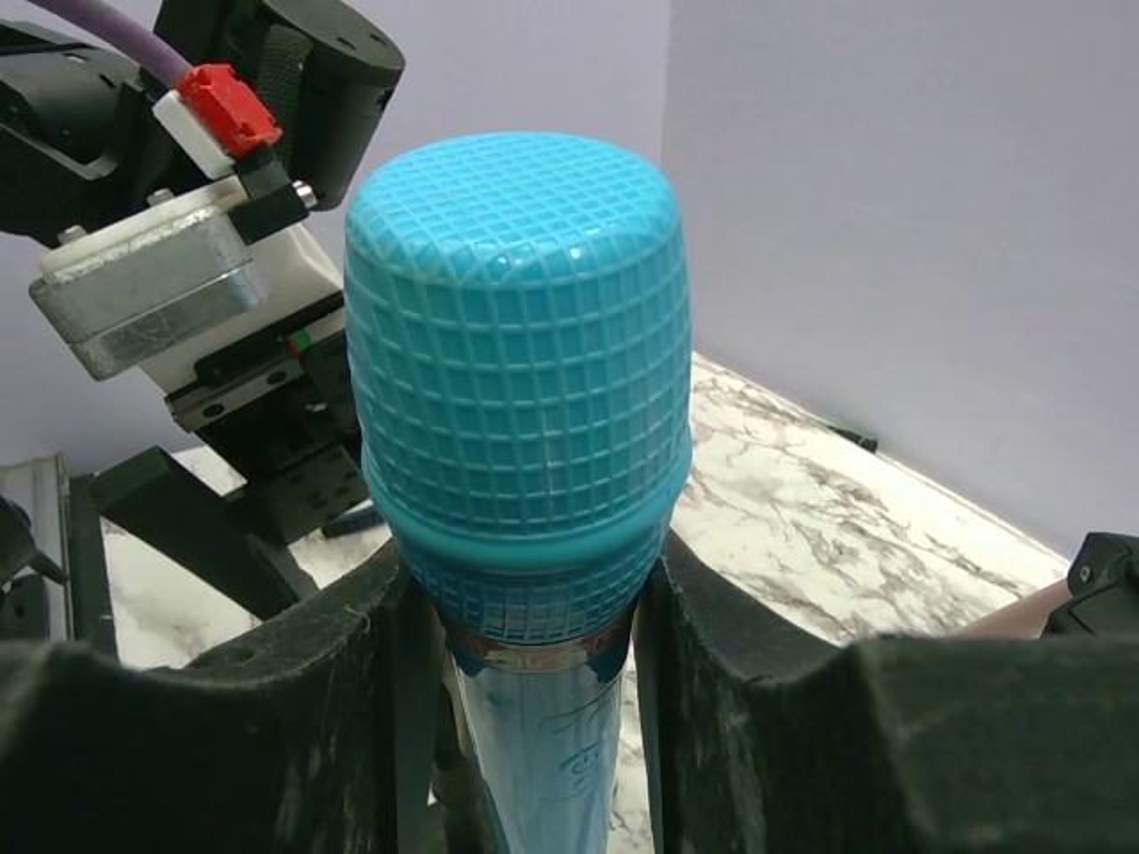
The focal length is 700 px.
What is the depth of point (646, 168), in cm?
8.1
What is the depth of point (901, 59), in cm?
64.0
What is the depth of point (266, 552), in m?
0.218
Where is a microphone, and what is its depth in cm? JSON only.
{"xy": [520, 324], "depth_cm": 6.9}
